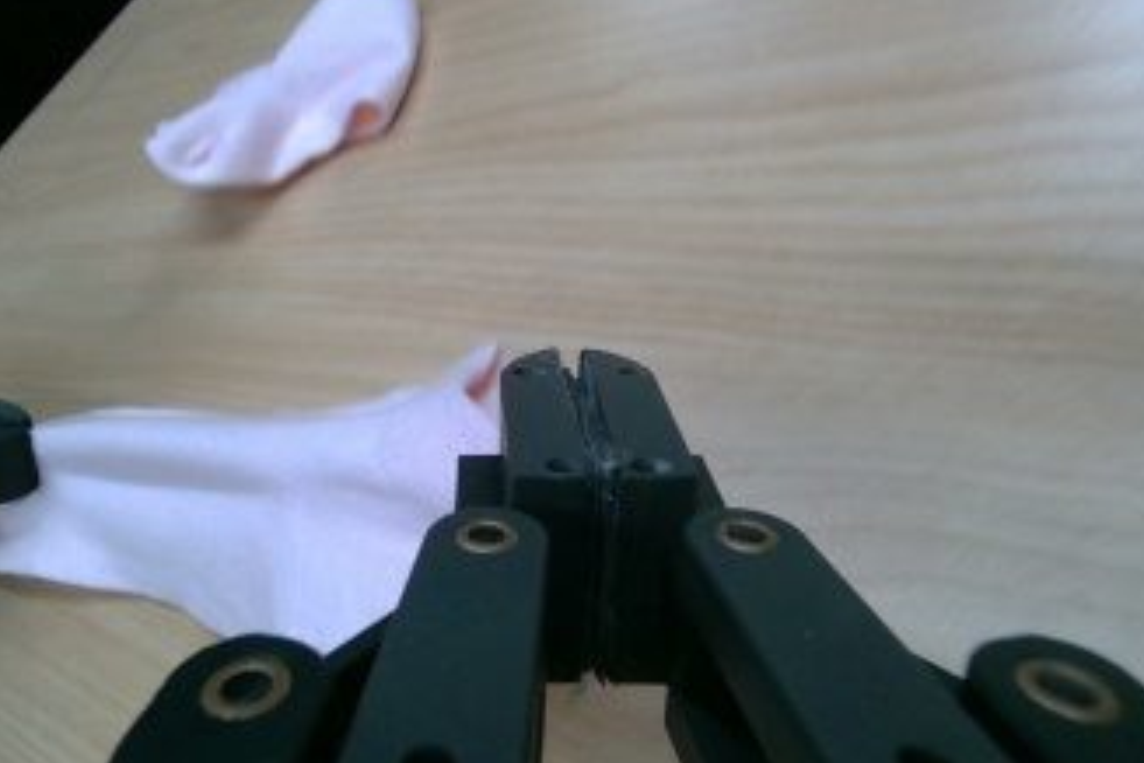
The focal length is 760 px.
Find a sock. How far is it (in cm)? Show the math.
Position in the image: (316, 99)
Edge pixels: (200, 185), (415, 12)
Span in the image = √((415 - 200)² + (185 - 12)²) = 276 px
True span ≈ 10.3 cm
Depth = focal length · true span / span in the image = 760 · 10.3 / 276 = 28.4 cm
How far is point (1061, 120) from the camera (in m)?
0.14
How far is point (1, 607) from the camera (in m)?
0.21
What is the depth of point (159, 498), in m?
0.19
